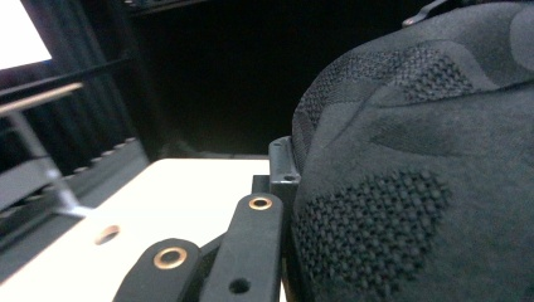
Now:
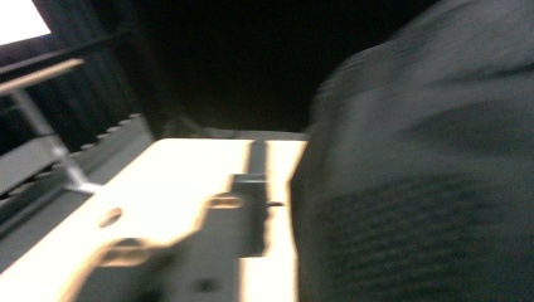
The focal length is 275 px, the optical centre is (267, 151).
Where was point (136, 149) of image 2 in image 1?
[130, 172]
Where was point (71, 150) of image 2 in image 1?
[63, 173]
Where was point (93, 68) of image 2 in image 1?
[92, 92]
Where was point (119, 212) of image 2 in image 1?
[115, 229]
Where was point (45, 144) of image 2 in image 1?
[39, 166]
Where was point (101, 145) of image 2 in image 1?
[95, 168]
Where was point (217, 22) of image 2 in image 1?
[215, 50]
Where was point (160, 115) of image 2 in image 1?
[157, 138]
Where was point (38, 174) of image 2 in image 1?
[28, 197]
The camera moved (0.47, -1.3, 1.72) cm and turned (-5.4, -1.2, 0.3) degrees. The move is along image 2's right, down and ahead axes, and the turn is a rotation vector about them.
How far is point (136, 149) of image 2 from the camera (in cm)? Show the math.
In image 1: (130, 172)
Lens distortion: small
Without the rotation = (130, 172) rotated by (5.4, 1.2, -0.3) degrees = (138, 147)
Parallax in x = 138 − 136 = 2 px, too small to triangulate
Depth by eye ≈ 206.9 cm
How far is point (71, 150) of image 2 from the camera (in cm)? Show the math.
In image 1: (63, 173)
Lens distortion: small
Without the rotation = (63, 173) rotated by (5.4, 1.2, -0.3) degrees = (72, 148)
Parallax in y = 148 − 150 = -2 px, too small to triangulate
Depth by eye ≈ 209.0 cm
